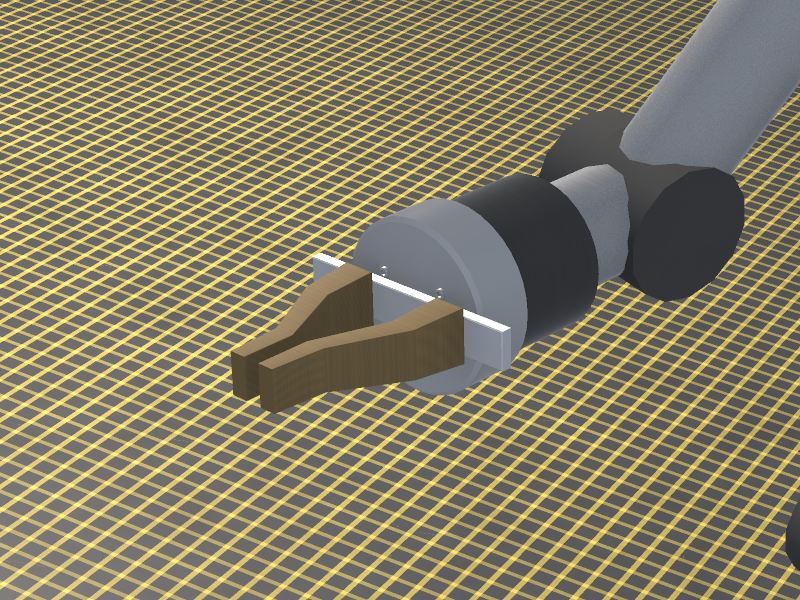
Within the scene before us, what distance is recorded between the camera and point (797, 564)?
131.5 centimetres

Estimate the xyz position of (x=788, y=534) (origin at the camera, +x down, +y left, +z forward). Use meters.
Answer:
(0.127, -0.210, 1.306)

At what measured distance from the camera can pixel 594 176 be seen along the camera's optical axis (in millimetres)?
1114

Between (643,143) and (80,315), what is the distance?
2.275 ft

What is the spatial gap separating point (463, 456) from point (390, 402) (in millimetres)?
81

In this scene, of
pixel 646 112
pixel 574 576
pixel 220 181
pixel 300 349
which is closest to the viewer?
pixel 300 349

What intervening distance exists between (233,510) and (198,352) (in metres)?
0.208

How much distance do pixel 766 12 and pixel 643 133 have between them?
0.083 m

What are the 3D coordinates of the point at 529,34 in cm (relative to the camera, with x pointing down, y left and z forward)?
(-25.9, -12.6, 235.2)

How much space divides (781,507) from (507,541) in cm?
19.9

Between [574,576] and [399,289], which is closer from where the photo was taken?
[399,289]

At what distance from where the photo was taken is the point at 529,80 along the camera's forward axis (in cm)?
223.9

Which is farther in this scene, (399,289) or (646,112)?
(646,112)

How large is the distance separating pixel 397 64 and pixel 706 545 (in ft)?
2.699

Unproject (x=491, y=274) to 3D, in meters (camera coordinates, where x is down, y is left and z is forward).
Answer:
(-0.011, -0.039, 1.028)

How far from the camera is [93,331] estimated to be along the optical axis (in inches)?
66.77

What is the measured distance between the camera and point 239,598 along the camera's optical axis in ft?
4.650

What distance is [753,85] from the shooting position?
3.579 ft

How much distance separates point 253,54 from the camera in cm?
221.8

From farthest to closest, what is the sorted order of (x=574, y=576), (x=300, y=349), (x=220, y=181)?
1. (x=220, y=181)
2. (x=574, y=576)
3. (x=300, y=349)

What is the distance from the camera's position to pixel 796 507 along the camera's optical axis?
1.301 metres

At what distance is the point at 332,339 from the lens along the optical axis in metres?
1.002
